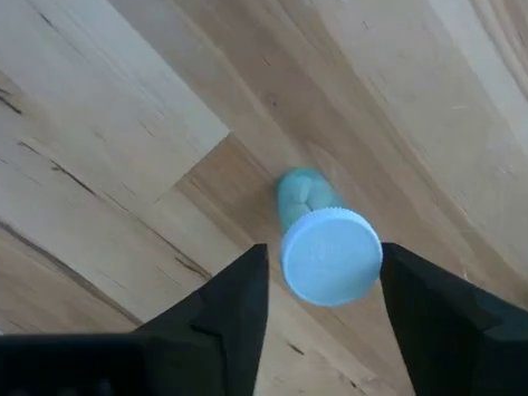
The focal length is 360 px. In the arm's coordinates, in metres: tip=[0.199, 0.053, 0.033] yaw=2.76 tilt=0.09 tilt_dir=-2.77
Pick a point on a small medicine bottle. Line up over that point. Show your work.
Small medicine bottle: at (316, 245)
Going straight down, the gripper lands at: (330, 257)
Gap right in the image ~ -0.007 m
Gap up in the image ~ 0.011 m
Image right, in the arm's axes = (cos(yaw), sin(yaw)) = (cos(2.76), sin(2.76)) = (-0.928, 0.372)
Image up, in the arm's axes = (-sin(yaw), cos(yaw)) = (-0.372, -0.928)
Move = gap right * image right + gap up * image up = -0.007 * (-0.928, 0.372) + 0.011 * (-0.372, -0.928) = (0.002, -0.013) m
New position = tip + move = (0.199, 0.053) + (0.002, -0.013) = (0.201, 0.040) m
Length of the move = sqrt(0.002**2 + (-0.013)**2) = 0.013 m
Lined up to begin with (within 0.02 m)? 0.013 < 0.02, so yes
